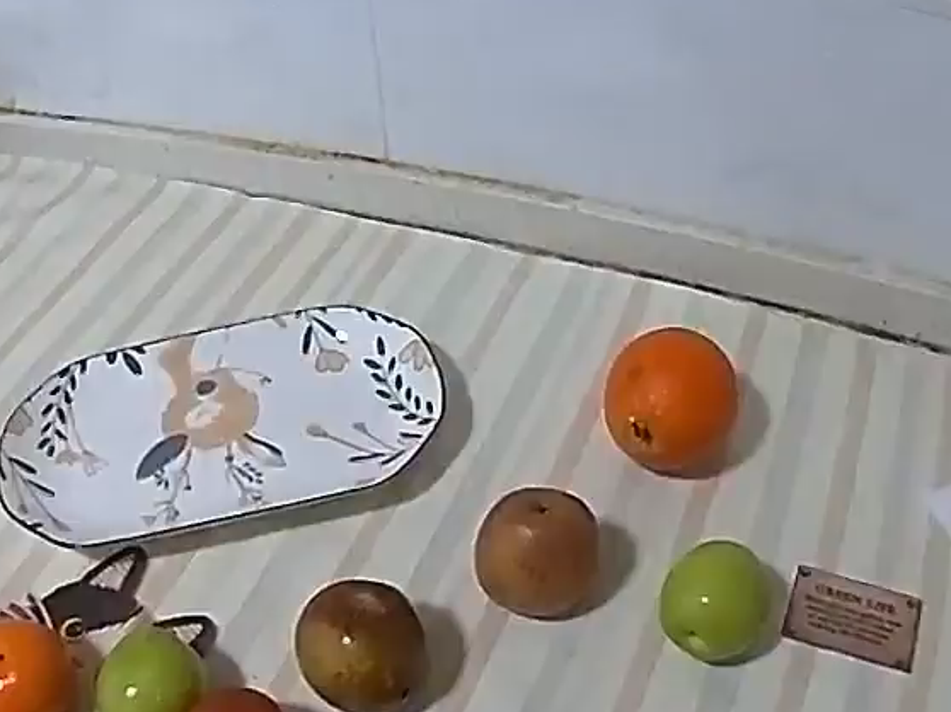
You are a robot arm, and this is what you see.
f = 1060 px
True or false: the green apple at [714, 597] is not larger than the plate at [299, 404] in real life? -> True
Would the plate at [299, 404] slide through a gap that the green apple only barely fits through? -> No
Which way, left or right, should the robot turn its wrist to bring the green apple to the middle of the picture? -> Right
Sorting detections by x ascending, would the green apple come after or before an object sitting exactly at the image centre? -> After
